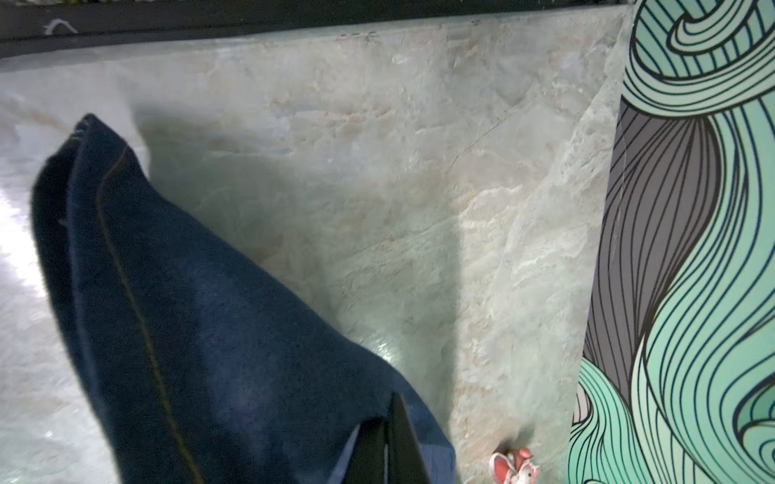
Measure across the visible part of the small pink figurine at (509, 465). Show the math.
Actual size: about 6.0 cm
Opposite edges: (489, 465), (536, 465)
Apparent size = 536 - 489 = 47 px
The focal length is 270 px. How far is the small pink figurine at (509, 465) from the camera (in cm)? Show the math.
Distance from the camera = focal length * actual size / apparent size = 270 * 6.0 / 47 = 34.5 cm
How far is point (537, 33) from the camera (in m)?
0.208
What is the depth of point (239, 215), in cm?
15.9
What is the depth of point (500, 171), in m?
0.233
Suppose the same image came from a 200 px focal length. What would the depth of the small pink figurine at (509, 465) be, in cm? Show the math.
Distance from the camera = focal length * actual size / apparent size = 200 * 6.0 / 47 = 25.5 cm
